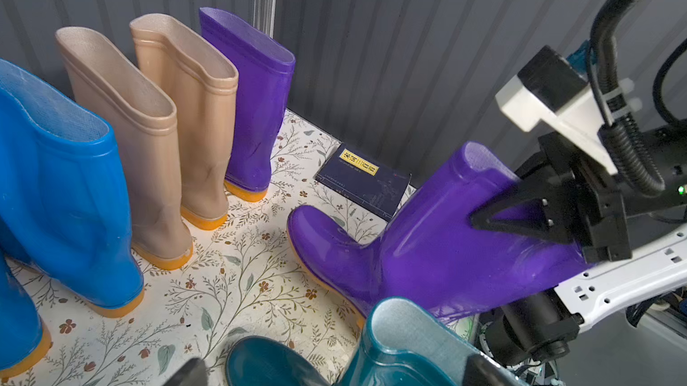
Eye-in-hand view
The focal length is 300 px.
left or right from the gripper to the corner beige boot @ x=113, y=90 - left
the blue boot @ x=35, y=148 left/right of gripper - left
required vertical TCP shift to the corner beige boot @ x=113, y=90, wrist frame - 5 cm up
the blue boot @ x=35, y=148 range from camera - 24 cm
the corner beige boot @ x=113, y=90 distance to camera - 27 cm
